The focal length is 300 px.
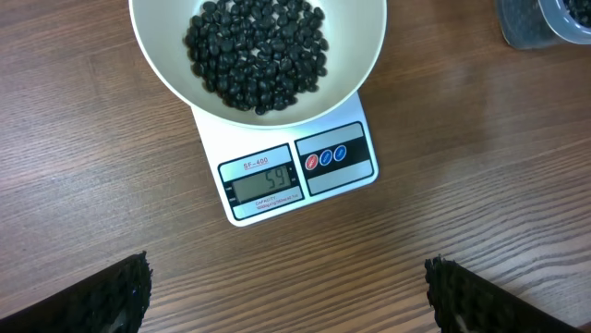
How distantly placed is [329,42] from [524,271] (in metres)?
0.33

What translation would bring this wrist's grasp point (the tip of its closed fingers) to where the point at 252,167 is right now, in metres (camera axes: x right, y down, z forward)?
(-0.039, -0.033, 0.179)

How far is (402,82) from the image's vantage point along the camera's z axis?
316 mm

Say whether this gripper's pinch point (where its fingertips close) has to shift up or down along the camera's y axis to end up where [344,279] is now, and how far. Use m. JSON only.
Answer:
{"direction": "down", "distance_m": 0.082}

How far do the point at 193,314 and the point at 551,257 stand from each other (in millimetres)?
398

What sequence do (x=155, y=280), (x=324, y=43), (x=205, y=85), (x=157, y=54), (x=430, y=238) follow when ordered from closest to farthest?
(x=157, y=54)
(x=205, y=85)
(x=324, y=43)
(x=155, y=280)
(x=430, y=238)

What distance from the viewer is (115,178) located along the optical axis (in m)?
0.28

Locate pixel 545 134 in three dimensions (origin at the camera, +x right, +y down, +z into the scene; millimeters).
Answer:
(285, -37, 340)

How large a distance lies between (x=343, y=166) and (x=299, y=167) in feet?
0.14

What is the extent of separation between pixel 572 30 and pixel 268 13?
0.874 ft

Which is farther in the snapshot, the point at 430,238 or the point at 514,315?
the point at 430,238

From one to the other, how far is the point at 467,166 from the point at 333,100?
200mm

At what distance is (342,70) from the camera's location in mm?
243

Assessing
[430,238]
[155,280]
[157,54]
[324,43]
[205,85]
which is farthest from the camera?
[430,238]

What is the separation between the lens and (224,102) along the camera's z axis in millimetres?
243

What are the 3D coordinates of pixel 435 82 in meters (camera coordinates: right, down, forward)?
(0.149, -0.091, 0.322)

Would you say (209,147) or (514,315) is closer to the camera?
(514,315)

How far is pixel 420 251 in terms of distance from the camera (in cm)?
31.9

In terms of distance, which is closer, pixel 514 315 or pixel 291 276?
pixel 514 315

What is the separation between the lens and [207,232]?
0.29 metres

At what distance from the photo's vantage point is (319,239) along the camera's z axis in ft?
1.00

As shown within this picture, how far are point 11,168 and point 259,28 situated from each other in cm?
25.4

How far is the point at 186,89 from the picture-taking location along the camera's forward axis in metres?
0.21

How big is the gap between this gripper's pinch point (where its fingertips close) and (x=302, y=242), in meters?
0.21

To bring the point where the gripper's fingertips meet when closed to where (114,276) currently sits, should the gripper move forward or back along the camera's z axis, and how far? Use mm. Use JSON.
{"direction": "back", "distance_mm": 17}

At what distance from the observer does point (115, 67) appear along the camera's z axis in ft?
0.91

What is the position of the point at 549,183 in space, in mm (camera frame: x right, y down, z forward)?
(291, 19, 340)
